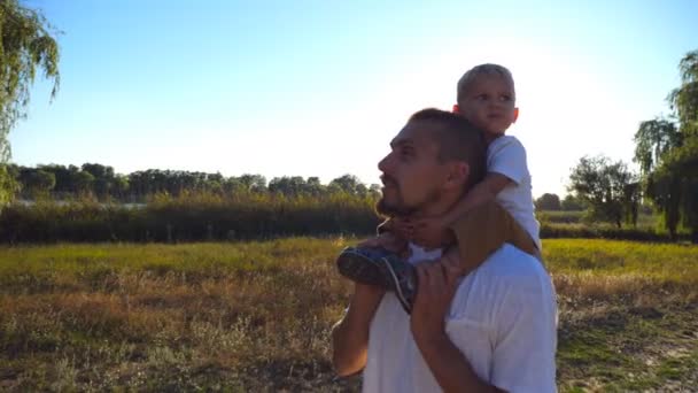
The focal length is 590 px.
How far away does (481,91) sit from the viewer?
2.65 metres

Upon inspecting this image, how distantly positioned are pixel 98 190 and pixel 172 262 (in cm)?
1096

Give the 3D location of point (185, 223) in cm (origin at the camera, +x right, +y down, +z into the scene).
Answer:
(-524, 86, 1884)

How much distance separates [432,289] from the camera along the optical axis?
145 cm

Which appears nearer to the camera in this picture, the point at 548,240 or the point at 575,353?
the point at 575,353

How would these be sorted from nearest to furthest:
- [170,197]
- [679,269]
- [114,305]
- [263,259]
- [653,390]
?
[653,390] → [114,305] → [263,259] → [679,269] → [170,197]

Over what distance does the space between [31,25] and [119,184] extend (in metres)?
18.7

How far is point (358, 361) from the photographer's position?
181 centimetres

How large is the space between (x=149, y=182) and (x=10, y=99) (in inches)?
717

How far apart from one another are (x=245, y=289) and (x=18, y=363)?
3498mm

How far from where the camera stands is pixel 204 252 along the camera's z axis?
1222 centimetres

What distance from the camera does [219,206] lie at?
19.6 metres

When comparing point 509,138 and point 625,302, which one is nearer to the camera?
point 509,138

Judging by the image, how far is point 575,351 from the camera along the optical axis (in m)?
5.88

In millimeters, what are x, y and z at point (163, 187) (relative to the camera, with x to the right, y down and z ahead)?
(-6712, -312, 21312)

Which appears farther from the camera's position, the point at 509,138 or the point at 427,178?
the point at 509,138

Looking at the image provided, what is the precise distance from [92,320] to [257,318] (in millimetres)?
1644

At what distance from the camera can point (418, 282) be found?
1497 mm

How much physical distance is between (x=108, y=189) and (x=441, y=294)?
20.3 meters

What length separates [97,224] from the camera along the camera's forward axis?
17.3 m

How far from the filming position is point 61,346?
5.13 meters

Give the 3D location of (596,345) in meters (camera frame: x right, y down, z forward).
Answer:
(2.60, 1.56, 6.19)

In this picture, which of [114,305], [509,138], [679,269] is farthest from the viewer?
[679,269]
